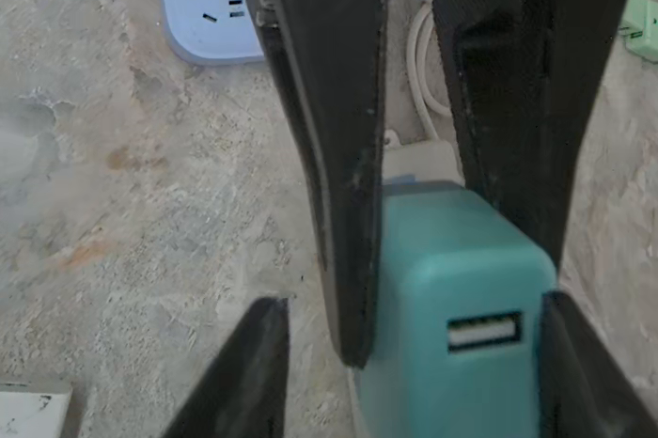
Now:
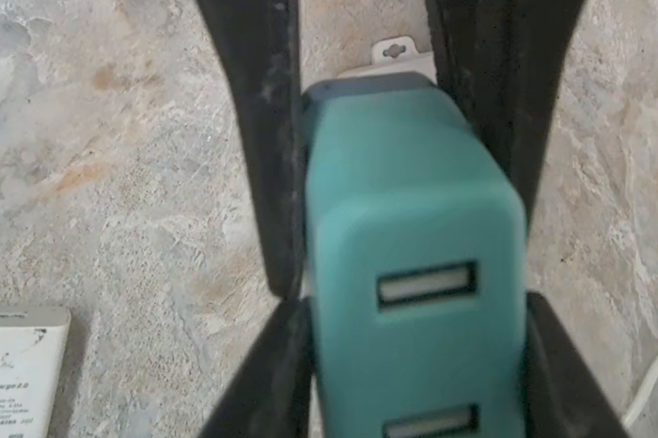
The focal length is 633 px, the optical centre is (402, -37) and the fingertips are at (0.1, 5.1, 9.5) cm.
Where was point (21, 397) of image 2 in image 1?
out of view
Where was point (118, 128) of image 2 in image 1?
[127, 206]
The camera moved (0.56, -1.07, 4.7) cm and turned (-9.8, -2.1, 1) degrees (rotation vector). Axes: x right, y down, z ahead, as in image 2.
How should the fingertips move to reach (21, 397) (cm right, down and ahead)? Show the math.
Match in image 1: out of view, so can't triangulate
Estimated depth ≈ 25.2 cm
Right of the camera ≈ -15.2 cm
Down from the camera ≈ 16.1 cm
Offset = (right, down, depth) - fingertips = (-15.2, 16.1, 25.2) - (0.1, 5.1, 9.5) = (-15.3, 11.0, 15.7) cm
Would the fingertips close on that exact spot? no
